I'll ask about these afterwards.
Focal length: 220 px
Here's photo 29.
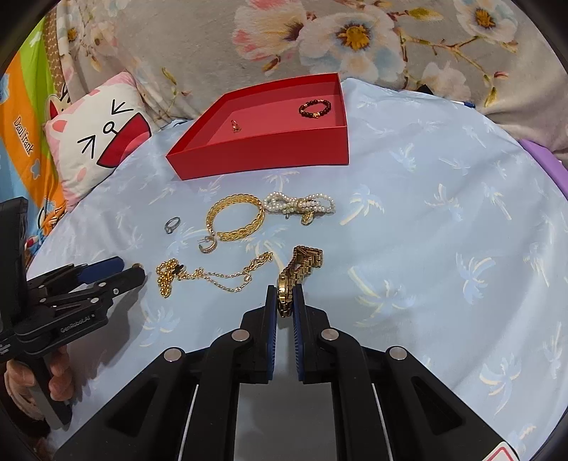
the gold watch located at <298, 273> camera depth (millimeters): 147
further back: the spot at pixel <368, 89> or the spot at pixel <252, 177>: spot at pixel <368, 89>
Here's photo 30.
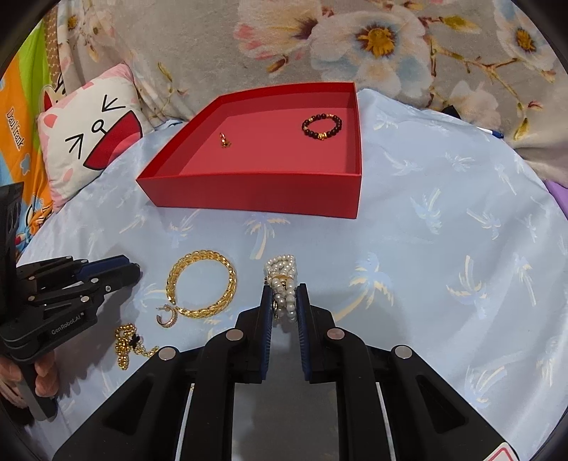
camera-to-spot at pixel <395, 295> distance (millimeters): 132
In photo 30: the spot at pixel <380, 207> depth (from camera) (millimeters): 185
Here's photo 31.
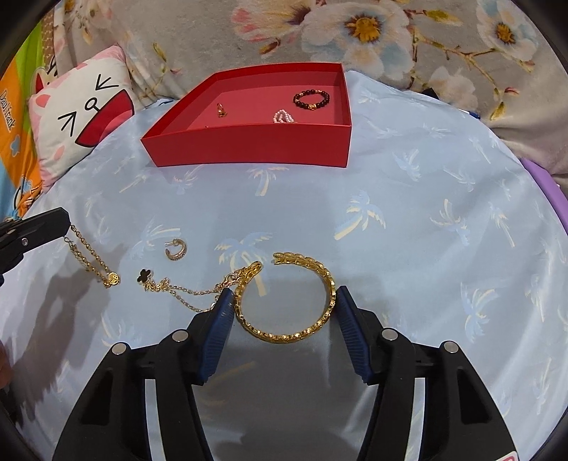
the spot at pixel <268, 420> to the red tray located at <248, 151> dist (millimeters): 220
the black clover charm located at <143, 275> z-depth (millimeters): 141
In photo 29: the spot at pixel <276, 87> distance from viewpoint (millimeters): 364
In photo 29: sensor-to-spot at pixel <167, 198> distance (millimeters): 270
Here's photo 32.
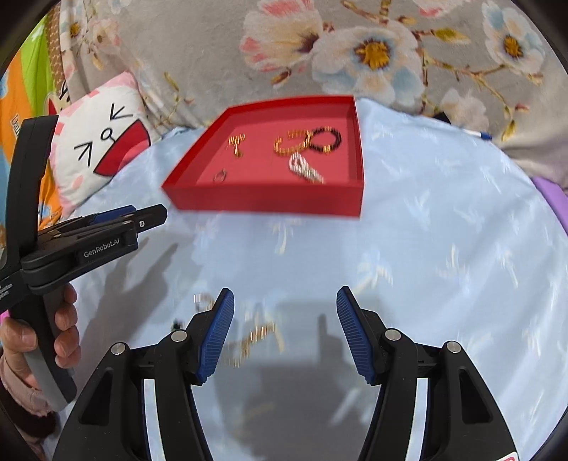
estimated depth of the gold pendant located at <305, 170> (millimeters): 264
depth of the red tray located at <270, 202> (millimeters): 227
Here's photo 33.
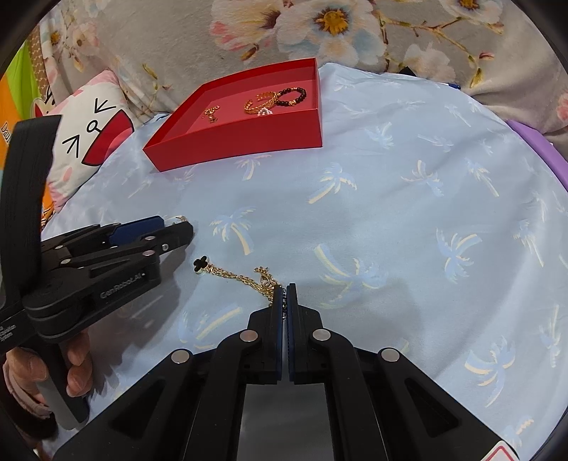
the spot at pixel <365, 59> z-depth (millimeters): 330
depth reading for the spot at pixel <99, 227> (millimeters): 137
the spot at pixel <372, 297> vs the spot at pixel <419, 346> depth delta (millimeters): 25
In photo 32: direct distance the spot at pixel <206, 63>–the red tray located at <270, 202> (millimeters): 414
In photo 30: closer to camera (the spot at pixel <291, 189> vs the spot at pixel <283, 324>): spot at pixel <283, 324>
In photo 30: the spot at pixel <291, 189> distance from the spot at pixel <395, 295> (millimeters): 110
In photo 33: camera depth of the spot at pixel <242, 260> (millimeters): 152
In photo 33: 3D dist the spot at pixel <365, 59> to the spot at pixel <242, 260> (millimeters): 480
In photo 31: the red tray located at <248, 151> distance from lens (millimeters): 207
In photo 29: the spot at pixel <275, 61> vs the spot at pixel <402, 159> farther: spot at pixel <275, 61>
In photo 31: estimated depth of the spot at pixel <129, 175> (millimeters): 242
